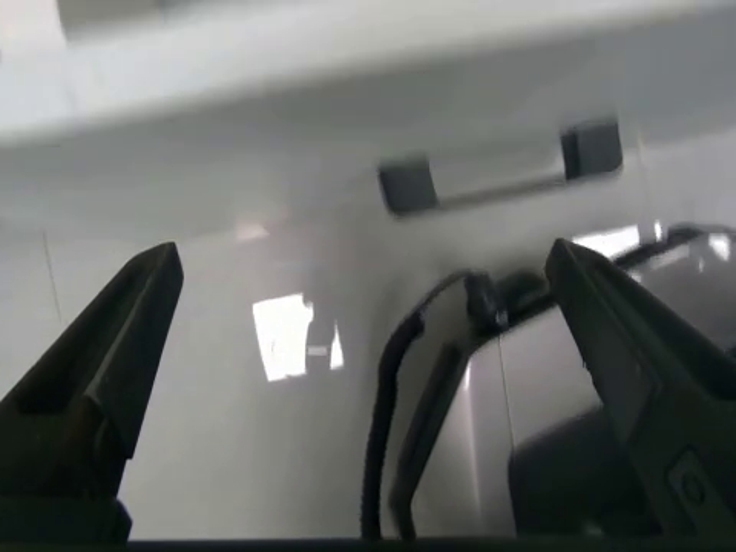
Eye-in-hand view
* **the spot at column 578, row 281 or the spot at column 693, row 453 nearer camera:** spot at column 693, row 453
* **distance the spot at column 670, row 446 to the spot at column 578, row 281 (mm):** 40
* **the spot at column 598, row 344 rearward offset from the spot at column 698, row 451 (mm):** 29
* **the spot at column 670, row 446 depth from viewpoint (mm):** 82
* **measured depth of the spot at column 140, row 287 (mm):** 97
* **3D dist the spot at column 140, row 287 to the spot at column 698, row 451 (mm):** 99
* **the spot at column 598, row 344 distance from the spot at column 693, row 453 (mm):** 31
